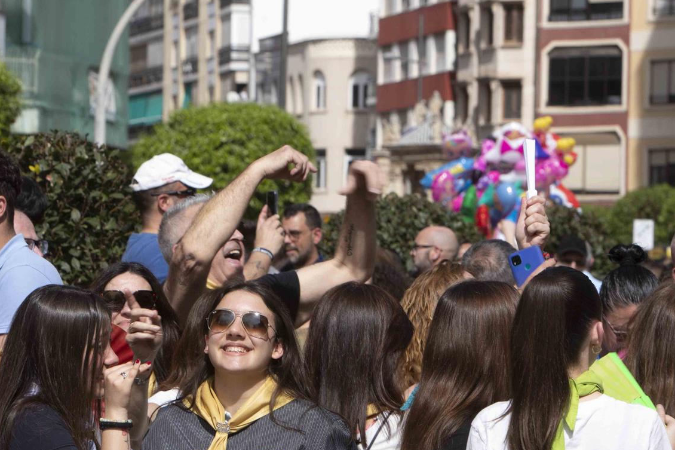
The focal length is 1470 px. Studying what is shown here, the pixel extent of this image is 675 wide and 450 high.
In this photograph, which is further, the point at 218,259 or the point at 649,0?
the point at 649,0

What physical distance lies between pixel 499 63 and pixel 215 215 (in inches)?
2148

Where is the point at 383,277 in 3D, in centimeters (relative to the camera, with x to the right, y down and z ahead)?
(29, 34, 941)

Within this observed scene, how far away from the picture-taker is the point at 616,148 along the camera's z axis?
194 ft

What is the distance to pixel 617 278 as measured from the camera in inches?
282

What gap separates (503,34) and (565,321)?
184 ft

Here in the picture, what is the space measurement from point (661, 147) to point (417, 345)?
5413 cm

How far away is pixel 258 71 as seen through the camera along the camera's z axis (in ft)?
252

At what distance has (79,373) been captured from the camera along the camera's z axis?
4.49 meters

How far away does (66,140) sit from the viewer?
9.63 metres

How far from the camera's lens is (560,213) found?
1969cm

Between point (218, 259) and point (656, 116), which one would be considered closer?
point (218, 259)

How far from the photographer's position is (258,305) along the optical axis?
15.9 ft

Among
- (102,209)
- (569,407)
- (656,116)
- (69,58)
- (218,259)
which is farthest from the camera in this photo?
(656,116)

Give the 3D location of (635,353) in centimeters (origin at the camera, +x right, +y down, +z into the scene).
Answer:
(115, 50, 576)

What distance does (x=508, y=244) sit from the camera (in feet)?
28.7

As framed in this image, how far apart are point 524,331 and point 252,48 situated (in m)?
73.3

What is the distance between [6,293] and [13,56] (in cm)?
3102

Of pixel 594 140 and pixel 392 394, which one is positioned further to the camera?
pixel 594 140

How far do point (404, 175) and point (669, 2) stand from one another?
13.0m

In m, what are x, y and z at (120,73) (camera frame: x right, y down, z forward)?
(-6.07, -4.24, 41.08)

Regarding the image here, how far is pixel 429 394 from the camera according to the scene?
496 centimetres

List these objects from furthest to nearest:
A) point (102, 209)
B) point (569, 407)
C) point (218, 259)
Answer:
1. point (102, 209)
2. point (218, 259)
3. point (569, 407)
